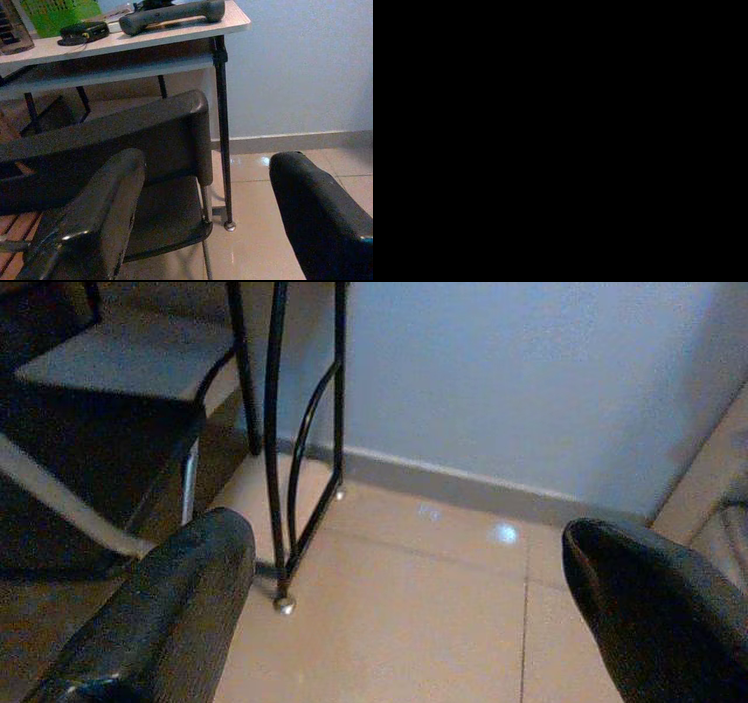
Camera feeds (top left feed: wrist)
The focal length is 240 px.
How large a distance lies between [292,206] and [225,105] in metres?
0.579

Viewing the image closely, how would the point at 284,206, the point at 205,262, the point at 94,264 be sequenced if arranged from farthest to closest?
1. the point at 205,262
2. the point at 284,206
3. the point at 94,264

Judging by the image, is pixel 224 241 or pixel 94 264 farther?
pixel 224 241

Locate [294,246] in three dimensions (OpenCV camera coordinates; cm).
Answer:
(3.6, 3.6, 8.0)

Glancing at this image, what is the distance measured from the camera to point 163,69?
50.1cm

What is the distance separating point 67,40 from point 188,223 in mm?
460

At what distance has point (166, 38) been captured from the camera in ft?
1.447

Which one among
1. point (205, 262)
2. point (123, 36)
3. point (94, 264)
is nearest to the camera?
point (94, 264)

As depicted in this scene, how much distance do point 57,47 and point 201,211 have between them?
18.66 inches

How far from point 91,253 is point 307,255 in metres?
0.062

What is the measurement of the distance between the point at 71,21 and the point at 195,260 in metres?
0.812

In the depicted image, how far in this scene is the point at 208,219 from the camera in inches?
17.98

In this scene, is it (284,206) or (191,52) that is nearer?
(284,206)

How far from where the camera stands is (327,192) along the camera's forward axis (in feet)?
0.216

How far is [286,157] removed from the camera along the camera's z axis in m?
0.090

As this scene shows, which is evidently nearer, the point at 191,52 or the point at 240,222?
the point at 191,52

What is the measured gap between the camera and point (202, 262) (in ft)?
2.652

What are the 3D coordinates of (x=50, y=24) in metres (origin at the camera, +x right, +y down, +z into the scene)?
(-0.351, -0.295, 0.604)

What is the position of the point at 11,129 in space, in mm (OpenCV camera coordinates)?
(-507, -28, 678)

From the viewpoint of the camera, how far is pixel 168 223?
0.458m

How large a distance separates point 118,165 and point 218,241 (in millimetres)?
860

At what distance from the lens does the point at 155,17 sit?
1.513 feet

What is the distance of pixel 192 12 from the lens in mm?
452
